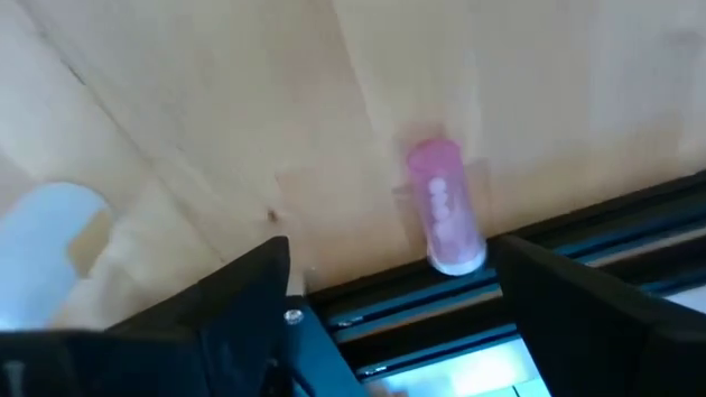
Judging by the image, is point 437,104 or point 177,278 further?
point 177,278

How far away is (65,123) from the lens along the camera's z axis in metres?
0.142

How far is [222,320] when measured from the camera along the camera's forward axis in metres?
0.069

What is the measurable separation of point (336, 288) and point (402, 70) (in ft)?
0.414

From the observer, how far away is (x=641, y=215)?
186mm

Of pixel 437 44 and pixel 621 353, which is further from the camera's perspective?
pixel 437 44

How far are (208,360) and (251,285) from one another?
0.77 inches

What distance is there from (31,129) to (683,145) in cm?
29.5

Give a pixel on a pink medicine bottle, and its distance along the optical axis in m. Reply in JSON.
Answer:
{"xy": [446, 218], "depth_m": 0.177}

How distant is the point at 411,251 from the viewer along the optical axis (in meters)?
0.203

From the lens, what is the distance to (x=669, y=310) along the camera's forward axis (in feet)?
0.212

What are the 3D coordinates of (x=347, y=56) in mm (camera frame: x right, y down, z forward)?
(-2, -54, 139)

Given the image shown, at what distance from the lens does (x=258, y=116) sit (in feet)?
0.488

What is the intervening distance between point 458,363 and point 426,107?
19.0 centimetres

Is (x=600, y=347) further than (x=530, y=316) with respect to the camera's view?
No

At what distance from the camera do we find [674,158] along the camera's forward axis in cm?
18.5

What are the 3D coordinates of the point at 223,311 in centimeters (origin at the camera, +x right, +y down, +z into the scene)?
(-2.4, 2.1, 6.9)

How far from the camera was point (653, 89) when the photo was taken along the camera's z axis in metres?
0.160
